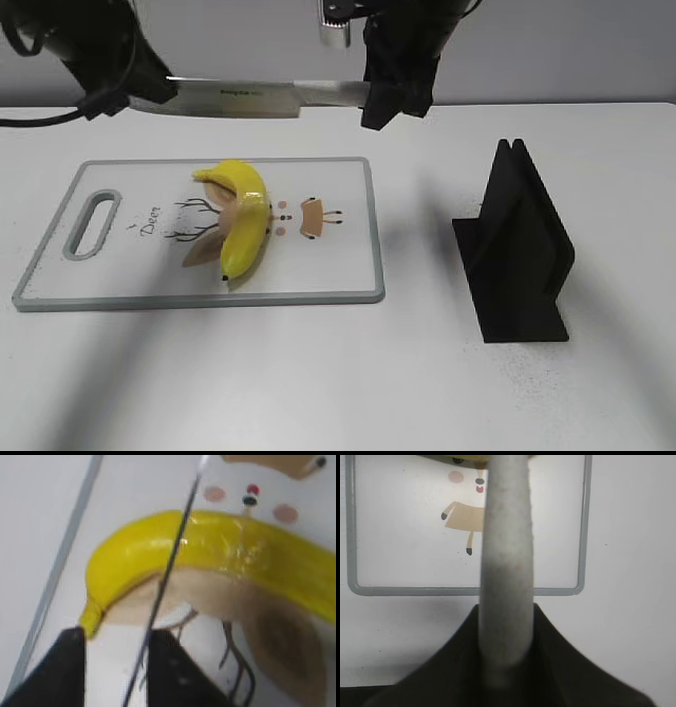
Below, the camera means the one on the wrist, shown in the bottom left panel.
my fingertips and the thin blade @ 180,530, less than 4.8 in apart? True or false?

False

